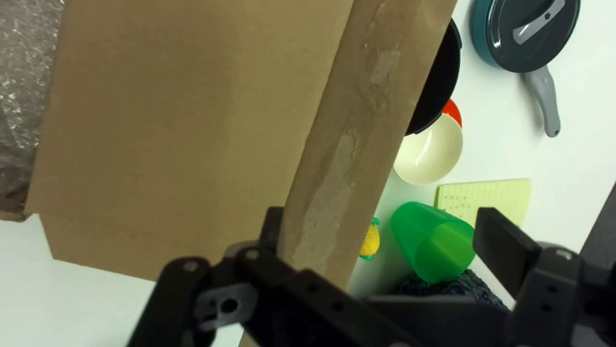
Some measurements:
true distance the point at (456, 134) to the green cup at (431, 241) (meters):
0.123
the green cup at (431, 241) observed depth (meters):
0.399
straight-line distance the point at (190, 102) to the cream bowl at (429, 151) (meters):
0.278
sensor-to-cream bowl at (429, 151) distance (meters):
0.404
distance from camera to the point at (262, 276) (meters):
0.103
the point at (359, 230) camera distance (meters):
0.227
